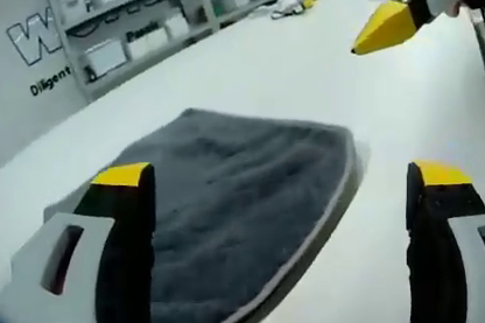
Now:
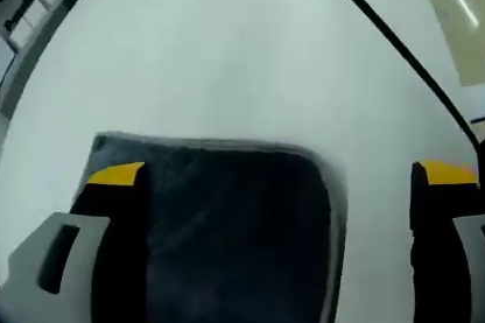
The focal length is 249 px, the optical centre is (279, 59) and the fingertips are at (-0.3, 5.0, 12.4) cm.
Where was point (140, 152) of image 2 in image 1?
[214, 120]
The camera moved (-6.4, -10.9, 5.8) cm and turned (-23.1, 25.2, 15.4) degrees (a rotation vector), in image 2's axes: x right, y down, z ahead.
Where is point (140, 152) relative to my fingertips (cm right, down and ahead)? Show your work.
Same point in image 1: (214, 120)
Lens distortion: too large to triangulate
Estimated depth ≈ 24.6 cm
Right of the camera ≈ -16.5 cm
Down from the camera ≈ 11.0 cm
Offset = (right, down, depth) − fingertips = (-16.5, 11.0, 24.6) − (-0.3, 5.0, 12.4) = (-16.2, 6.0, 12.2) cm
Is that point where the fingertips would close? no
